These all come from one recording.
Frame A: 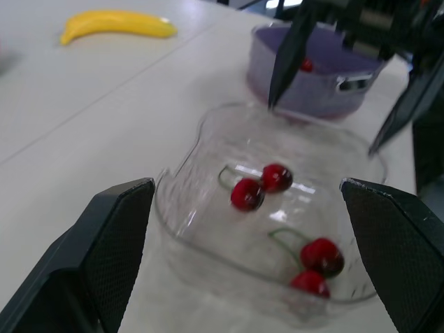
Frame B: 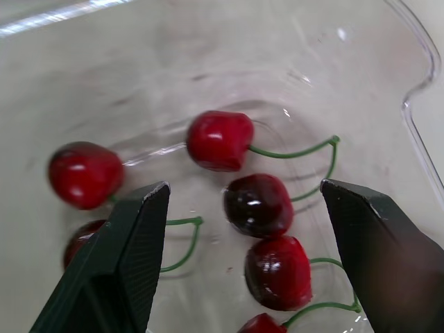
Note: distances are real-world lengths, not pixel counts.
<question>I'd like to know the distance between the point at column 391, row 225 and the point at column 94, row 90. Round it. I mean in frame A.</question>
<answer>37 cm</answer>
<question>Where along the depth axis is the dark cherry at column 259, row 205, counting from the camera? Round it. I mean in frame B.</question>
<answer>12 cm</answer>
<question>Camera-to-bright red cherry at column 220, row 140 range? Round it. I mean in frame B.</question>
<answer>12 cm</answer>
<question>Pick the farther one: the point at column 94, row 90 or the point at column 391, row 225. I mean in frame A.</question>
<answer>The point at column 94, row 90</answer>
